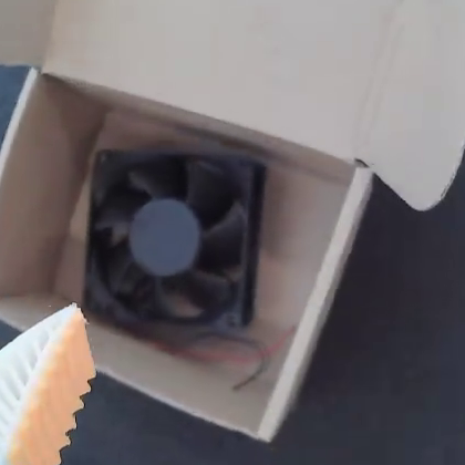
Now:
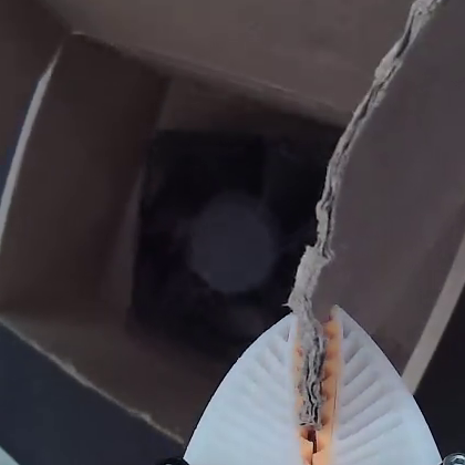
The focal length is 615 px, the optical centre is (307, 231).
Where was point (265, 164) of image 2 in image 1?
[189, 173]
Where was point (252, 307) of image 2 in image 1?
[180, 290]
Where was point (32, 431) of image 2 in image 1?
out of view
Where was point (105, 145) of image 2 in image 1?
[60, 162]
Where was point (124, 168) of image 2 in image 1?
[71, 184]
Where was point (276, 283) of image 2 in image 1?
[199, 268]
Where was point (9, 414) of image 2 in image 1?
out of view
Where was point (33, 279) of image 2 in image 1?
[3, 269]
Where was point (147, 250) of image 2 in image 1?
[93, 248]
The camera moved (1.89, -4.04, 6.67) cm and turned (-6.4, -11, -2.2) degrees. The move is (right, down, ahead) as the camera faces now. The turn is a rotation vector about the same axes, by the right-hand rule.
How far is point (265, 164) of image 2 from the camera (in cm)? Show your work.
In image 1: (189, 173)
Lens distortion: small
Without the rotation = (189, 173) rotated by (6.4, 11, 2.2) degrees = (311, 102)
Parallax in y = 102 - 164 = -62 px
Pixels from centre = 102 - 231 = -129 px
Depth = (focal length * move down - pixels from centre * move ahead) / parallax = (615 * (-4.04) - (-129) * 6.67) / (-62) = (-2484.6 - (-860.43)) / (-62) = -1624.17 / (-62) = 26.2 cm
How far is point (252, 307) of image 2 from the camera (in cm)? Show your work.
In image 1: (180, 290)
Lens distortion: small
Without the rotation = (180, 290) rotated by (6.4, 11, 2.2) degrees = (299, 218)
Parallax in y = 218 - 307 = -89 px
Pixels from centre = 218 - 231 = -13 px
Depth = (focal length * move down - pixels from centre * move ahead) / parallax = (615 * (-4.04) - (-13) * 6.67) / (-89) = (-2484.6 - (-86.71)) / (-89) = -2397.89 / (-89) = 26.9 cm
